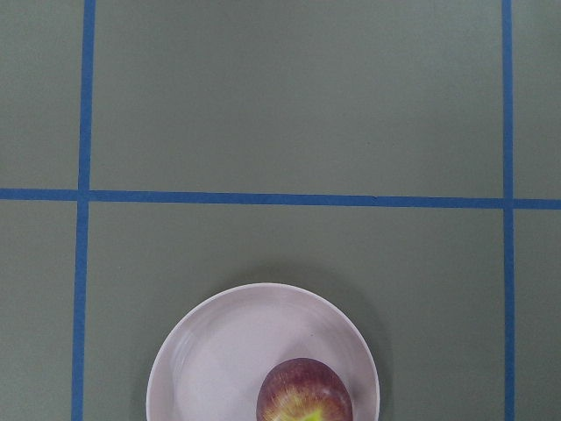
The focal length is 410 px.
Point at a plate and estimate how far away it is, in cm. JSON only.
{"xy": [213, 363], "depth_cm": 36.7}
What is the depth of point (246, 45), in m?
0.38
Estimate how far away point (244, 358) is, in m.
0.37
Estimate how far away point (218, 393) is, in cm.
36.7
